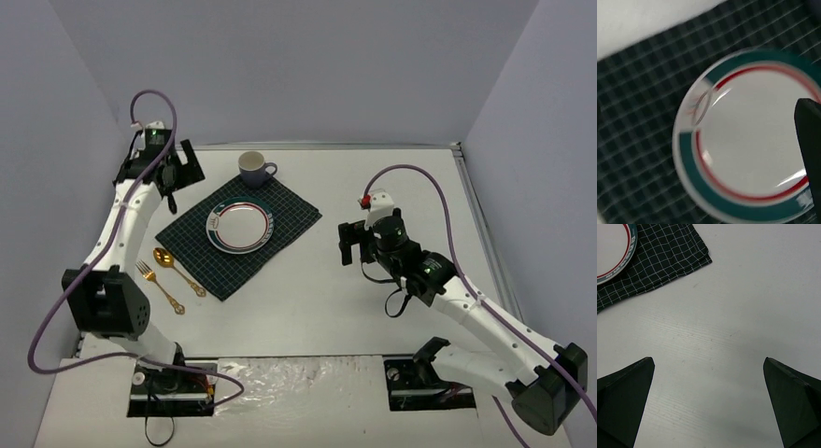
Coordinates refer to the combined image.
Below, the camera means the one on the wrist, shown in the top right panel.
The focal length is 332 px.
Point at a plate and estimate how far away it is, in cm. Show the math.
Position in the image: (751, 129)
Opposite edges: (724, 221), (781, 50)
Size in the image = √((781 - 724)² + (221 - 50)²) = 180 px
True size ≈ 20.0 cm
Depth = focal length × true size / size in the image = 332 × 20.0 / 180 = 36.9 cm
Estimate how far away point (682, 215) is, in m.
0.375
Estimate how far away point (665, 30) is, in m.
0.359
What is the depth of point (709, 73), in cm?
35.6
